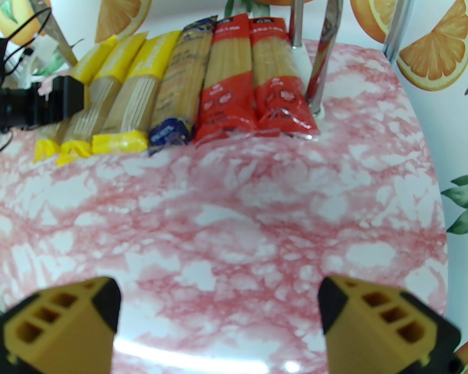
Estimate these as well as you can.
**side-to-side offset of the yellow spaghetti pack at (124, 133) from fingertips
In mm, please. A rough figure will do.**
Left: 120 millimeters

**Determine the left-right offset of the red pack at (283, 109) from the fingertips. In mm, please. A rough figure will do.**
Right: 70 millimeters

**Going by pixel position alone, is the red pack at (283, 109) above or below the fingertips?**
Above

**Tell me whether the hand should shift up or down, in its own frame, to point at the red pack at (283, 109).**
Up

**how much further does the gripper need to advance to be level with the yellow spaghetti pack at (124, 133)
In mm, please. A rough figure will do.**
~222 millimeters

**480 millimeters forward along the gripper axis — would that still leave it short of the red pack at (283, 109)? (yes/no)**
No

